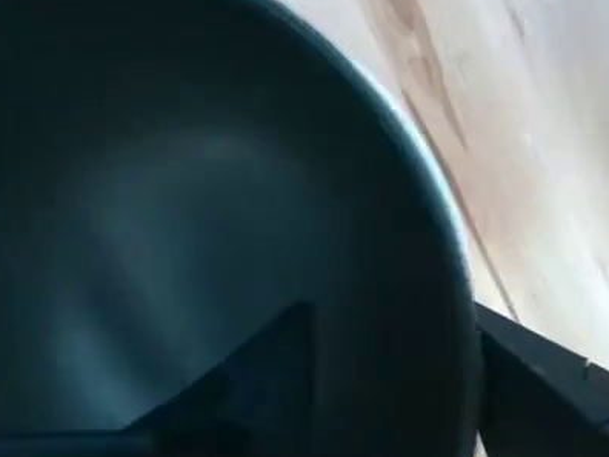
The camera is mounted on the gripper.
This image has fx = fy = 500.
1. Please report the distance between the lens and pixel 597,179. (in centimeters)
20.9cm
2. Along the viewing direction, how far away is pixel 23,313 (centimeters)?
13.9cm
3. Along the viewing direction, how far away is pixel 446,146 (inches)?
8.7in
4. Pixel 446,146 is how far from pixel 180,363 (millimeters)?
147mm
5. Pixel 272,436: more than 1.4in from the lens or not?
yep
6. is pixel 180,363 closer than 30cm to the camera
yep
